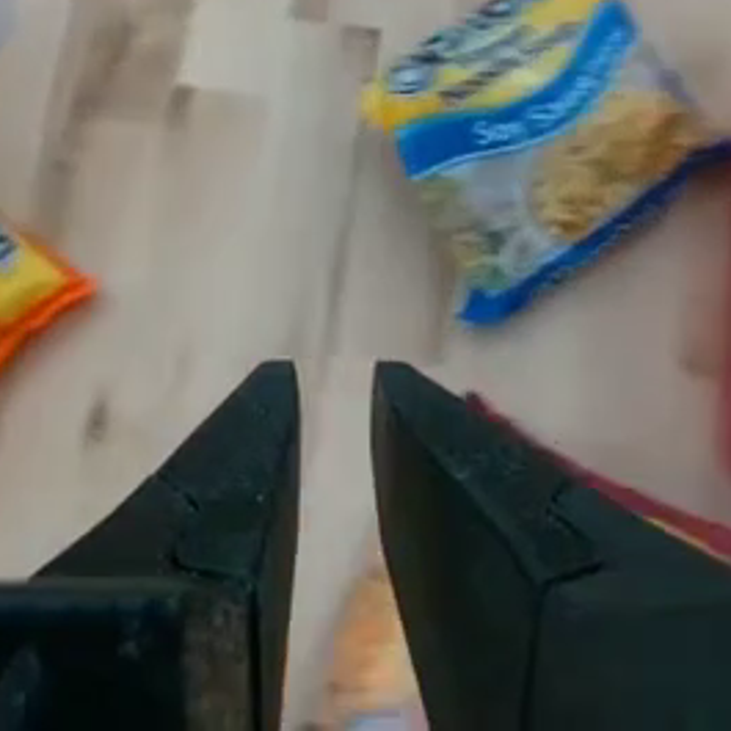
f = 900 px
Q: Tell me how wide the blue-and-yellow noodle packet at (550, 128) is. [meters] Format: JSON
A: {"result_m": 0.114}
